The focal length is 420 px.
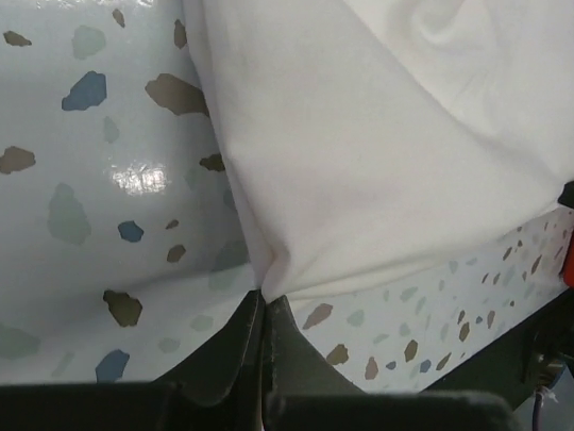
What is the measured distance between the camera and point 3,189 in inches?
4.92

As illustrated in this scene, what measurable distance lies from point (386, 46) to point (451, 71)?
43 millimetres

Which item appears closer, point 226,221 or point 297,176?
point 297,176

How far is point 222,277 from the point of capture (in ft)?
0.593

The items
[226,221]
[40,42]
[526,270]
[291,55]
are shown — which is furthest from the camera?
[526,270]

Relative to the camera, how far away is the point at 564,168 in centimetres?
25.4

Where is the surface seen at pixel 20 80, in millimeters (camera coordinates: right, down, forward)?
(-77, -39, 120)

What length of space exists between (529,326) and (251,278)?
36.0 centimetres

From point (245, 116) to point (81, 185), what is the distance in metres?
0.059

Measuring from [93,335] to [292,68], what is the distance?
0.122 meters

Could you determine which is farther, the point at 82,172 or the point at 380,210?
the point at 380,210

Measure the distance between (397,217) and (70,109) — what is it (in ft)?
0.399

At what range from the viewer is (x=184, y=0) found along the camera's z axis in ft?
0.455

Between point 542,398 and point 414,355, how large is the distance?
0.314m

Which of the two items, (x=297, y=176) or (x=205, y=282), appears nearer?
(x=297, y=176)

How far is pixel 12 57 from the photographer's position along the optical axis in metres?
0.118

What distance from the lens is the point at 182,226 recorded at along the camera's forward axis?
6.41 inches

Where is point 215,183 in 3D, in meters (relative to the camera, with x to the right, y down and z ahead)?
(-0.029, -0.013, 0.166)

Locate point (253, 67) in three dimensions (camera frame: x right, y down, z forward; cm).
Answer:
(-1.1, -4.8, 13.7)

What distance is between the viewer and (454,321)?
0.321 m

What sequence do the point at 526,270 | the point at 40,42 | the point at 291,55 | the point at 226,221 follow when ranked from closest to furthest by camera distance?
1. the point at 40,42
2. the point at 291,55
3. the point at 226,221
4. the point at 526,270

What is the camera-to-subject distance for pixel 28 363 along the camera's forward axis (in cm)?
14.3

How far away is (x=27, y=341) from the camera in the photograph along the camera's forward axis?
141 mm
